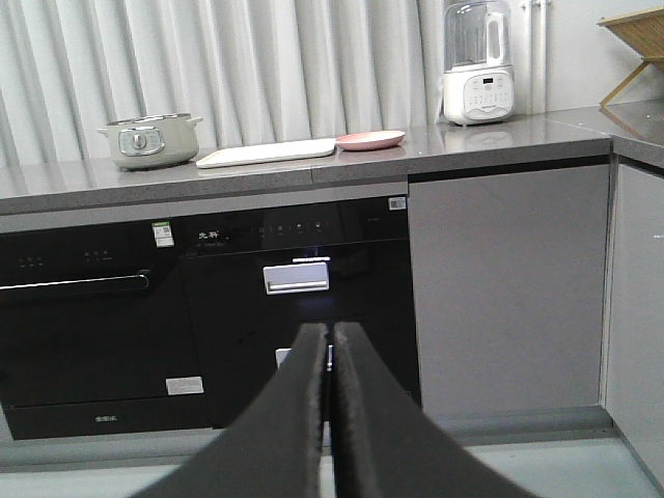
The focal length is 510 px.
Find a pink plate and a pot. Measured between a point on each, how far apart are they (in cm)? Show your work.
Pink plate: pixel (369, 140), depth ≈ 148.4 cm
Pot: pixel (148, 140), depth ≈ 141.3 cm
Difference in the image plane ≈ 61.1 cm
Depth difference = 148.4 - 141.3 = 7.1 cm
Straight-line distance = sqrt(difference in the image plane^2 + depth difference^2) = sqrt(61.1^2 + 7.1^2) = 61.5 cm
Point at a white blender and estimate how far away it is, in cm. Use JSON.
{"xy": [478, 77], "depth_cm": 154.1}
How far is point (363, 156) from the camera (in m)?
1.298
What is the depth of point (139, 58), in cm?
177.8
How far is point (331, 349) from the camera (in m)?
0.103
